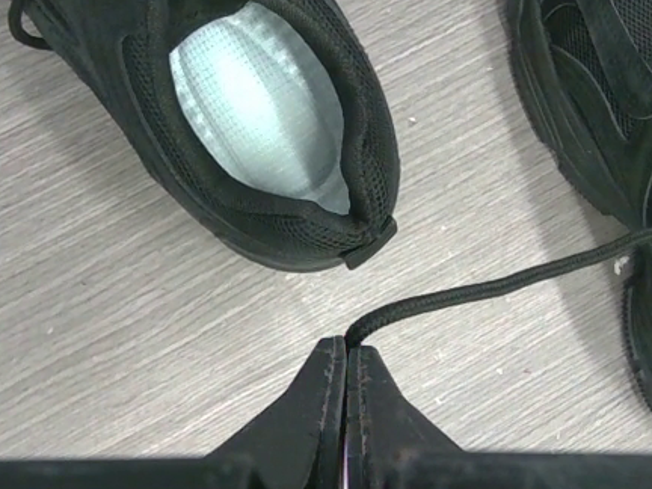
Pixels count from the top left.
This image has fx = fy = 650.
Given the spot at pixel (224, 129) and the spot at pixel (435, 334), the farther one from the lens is the spot at pixel (435, 334).
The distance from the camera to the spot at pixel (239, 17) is 8.0 in.
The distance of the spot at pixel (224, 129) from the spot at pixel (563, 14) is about 6.0 in.
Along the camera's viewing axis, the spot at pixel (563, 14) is 10.5 in out.
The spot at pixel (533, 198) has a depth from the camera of 12.5 in.
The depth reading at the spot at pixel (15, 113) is 11.1 in.
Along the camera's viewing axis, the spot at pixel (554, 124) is 11.7 in out.
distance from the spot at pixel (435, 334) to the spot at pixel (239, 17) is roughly 7.0 in
